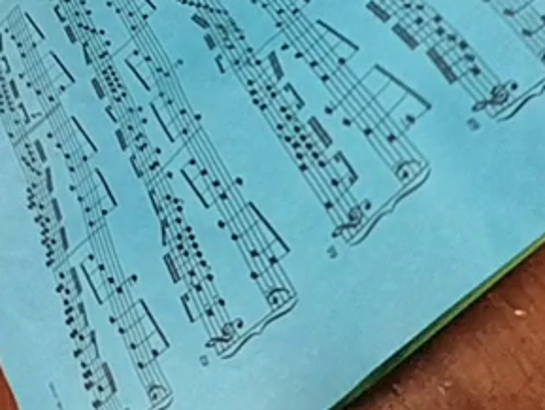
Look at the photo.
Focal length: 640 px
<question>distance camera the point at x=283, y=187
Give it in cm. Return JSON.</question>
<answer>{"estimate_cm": 15.1}</answer>
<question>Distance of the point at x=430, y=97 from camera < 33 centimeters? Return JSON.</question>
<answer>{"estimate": true}</answer>
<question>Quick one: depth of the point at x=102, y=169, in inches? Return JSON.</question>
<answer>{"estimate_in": 7.3}</answer>
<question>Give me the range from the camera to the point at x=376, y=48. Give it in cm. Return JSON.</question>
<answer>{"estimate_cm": 14.8}</answer>
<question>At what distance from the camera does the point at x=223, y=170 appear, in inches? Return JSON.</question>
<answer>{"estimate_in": 6.4}</answer>
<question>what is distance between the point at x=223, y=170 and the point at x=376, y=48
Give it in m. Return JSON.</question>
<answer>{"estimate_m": 0.049}</answer>
